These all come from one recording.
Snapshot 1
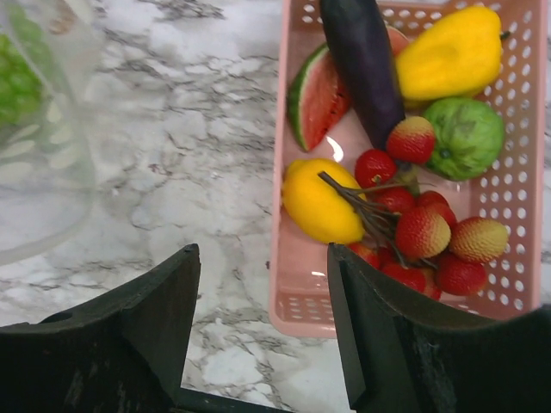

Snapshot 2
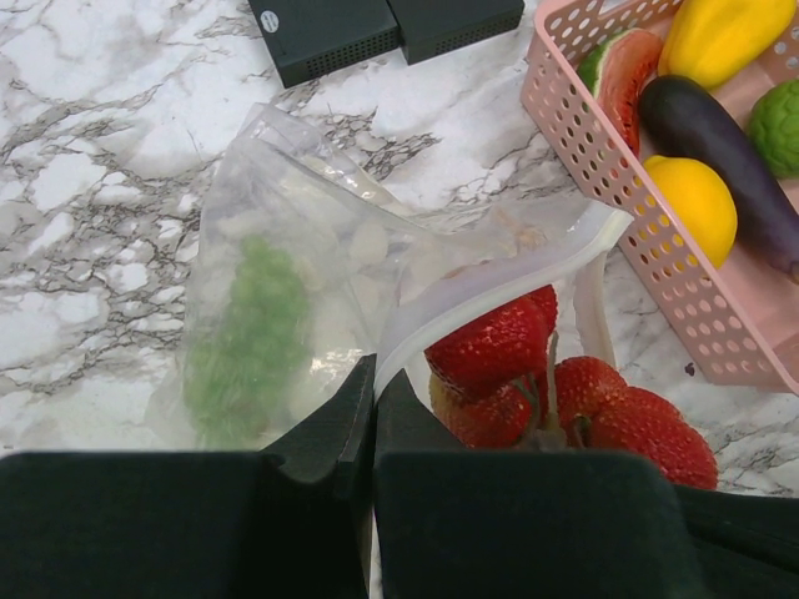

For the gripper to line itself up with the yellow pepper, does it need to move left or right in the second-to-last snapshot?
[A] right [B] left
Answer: A
